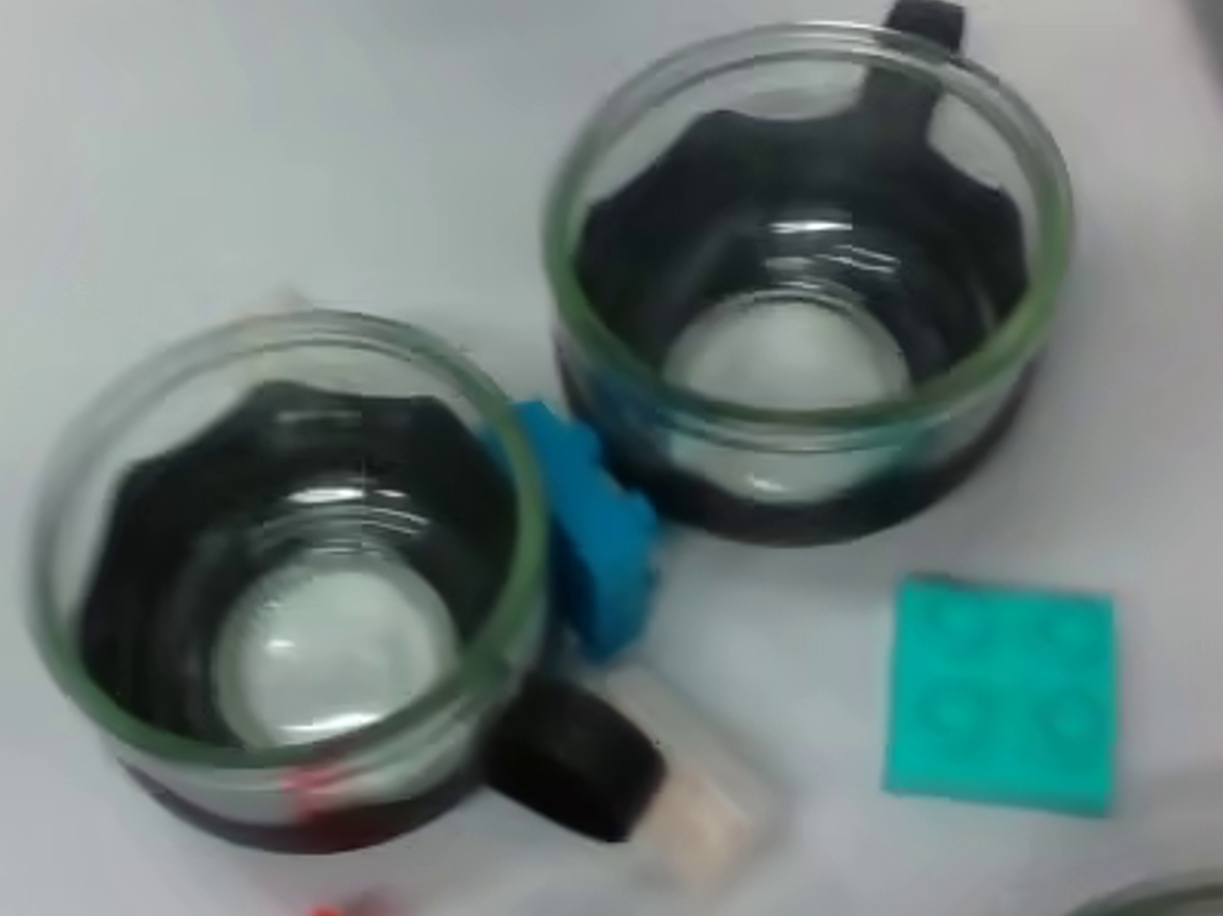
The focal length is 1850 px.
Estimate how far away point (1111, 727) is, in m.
0.271
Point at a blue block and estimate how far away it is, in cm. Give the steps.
Location: (1006, 675)
Endpoints: (996, 803), (1017, 589)
Apparent size = √((1017 − 996)² + (803 − 589)²) = 215 px
Actual size ≈ 3.3 cm
Depth = focal length × actual size / apparent size = 1850 × 3.3 / 215 = 28.4 cm
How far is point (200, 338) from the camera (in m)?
0.286
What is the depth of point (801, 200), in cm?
30.9
